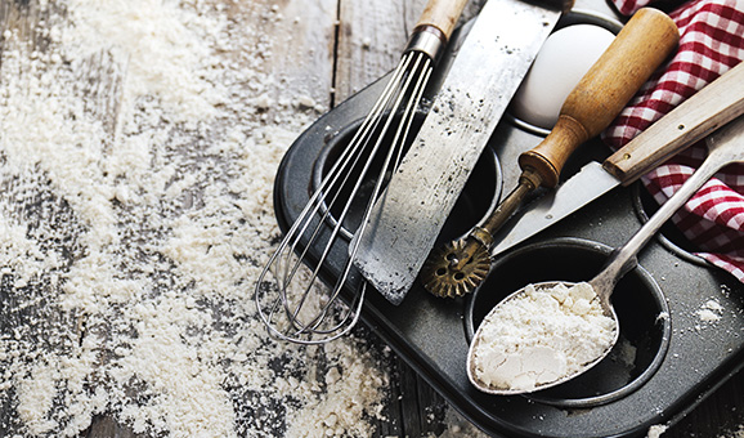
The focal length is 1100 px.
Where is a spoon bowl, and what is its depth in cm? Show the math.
Location: (536, 357)
Opposite edges: (467, 369), (617, 318)
Size in the image = √((617 − 467)² + (369 − 318)²) = 158 px
Physical size ≈ 5.6 cm
Depth = focal length × physical size ÷ size in the image = 1100 × 5.6 ÷ 158 = 39.0 cm
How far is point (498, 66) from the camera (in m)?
0.44
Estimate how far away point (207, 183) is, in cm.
48.1
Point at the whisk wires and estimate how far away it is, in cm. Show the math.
Location: (330, 218)
Opposite edges: (283, 339), (417, 53)
Size in the image = √((417 − 283)² + (339 − 53)²) = 316 px
Physical size ≈ 12.8 cm
Depth = focal length × physical size ÷ size in the image = 1100 × 12.8 ÷ 316 = 44.6 cm
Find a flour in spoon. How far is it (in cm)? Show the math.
Location: (541, 338)
Opposite edges: (473, 367), (601, 311)
Size in the image = √((601 − 473)² + (367 − 311)²) = 140 px
Physical size ≈ 5.0 cm
Depth = focal length × physical size ÷ size in the image = 1100 × 5.0 ÷ 140 = 39.3 cm
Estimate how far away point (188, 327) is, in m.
0.44
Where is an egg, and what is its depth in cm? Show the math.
Location: (558, 72)
Opposite edges: (521, 119), (595, 26)
Size in the image = √((595 − 521)² + (119 − 26)²) = 119 px
Physical size ≈ 4.8 cm
Depth = focal length × physical size ÷ size in the image = 1100 × 4.8 ÷ 119 = 44.4 cm
